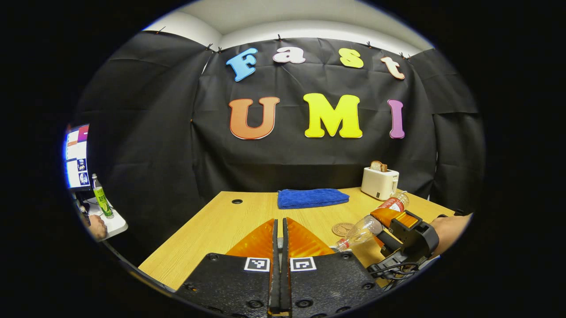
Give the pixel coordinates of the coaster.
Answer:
(342, 229)

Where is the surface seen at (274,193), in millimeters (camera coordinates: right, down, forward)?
(-39, 192, 740)

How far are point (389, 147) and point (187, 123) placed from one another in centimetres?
126.0

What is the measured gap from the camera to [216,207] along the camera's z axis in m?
0.537

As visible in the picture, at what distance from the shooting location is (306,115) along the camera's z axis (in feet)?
2.394

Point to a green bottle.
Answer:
(101, 197)

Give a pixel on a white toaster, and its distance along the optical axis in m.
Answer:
(379,182), 0.562 m

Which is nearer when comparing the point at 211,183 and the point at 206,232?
the point at 206,232

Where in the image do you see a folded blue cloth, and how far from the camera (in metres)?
[311, 197], 0.605 metres

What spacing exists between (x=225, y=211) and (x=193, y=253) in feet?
0.921

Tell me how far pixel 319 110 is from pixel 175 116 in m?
0.826

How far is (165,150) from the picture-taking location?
56.4 cm

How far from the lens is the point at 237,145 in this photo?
0.751m

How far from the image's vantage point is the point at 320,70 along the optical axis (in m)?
0.689

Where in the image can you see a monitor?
(76, 157)

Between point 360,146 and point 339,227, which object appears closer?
point 339,227

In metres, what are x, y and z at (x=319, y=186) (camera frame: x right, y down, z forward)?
(0.214, 0.156, 0.760)

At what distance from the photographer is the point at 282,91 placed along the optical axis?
738 mm

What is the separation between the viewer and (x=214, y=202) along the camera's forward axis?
1.918 feet

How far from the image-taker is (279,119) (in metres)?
0.743

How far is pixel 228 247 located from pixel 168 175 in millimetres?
577

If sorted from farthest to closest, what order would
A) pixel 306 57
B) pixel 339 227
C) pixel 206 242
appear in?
pixel 306 57 > pixel 339 227 > pixel 206 242
